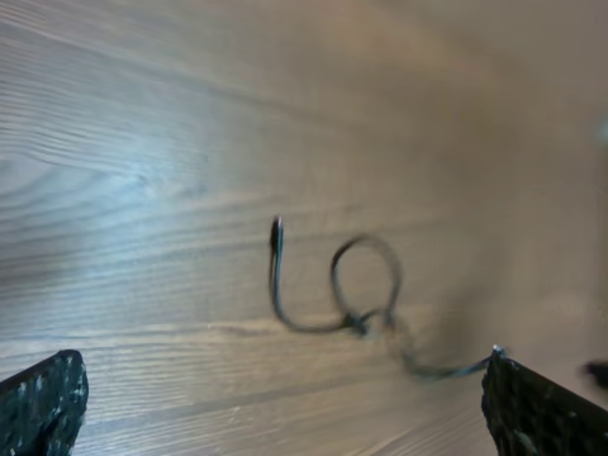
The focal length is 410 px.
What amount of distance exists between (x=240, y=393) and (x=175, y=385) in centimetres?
6.7

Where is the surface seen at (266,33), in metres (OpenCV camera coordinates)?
(-0.036, -0.186, 0.392)

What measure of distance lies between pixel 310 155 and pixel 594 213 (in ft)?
2.681

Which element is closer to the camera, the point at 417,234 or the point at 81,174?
the point at 81,174

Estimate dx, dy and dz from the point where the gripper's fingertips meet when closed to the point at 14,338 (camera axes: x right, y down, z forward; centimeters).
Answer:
(-19.6, 4.3, 18.0)

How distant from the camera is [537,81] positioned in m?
0.719

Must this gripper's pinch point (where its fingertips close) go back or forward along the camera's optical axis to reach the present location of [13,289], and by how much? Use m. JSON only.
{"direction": "forward", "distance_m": 0.178}

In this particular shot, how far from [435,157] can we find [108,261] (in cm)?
42.8

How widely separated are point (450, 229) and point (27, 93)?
1.683ft

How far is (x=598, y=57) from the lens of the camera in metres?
0.626

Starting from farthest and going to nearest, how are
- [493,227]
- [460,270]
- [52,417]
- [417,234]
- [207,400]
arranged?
[493,227], [460,270], [417,234], [207,400], [52,417]

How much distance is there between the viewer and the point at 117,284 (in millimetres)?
315

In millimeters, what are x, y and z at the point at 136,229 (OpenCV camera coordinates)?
(-134, 1, 323)

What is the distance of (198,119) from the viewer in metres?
0.353

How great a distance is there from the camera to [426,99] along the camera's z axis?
54.5 centimetres

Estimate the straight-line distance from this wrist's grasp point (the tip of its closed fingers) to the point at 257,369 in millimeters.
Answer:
322

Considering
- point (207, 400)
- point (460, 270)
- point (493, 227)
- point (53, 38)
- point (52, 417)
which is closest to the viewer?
point (52, 417)

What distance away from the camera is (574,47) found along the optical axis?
0.599 metres

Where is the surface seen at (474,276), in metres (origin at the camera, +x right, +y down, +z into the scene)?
(0.257, 0.074, 0.630)

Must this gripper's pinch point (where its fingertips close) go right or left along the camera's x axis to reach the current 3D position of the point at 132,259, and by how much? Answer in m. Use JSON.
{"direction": "left", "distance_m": 0.132}

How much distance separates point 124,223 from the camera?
0.318 meters

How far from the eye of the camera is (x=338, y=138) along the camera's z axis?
45.2 centimetres

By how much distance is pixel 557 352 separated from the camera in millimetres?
830

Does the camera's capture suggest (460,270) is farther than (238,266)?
Yes

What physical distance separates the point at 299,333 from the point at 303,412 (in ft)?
0.280

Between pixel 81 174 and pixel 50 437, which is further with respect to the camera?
pixel 81 174

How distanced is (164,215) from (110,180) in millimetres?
49
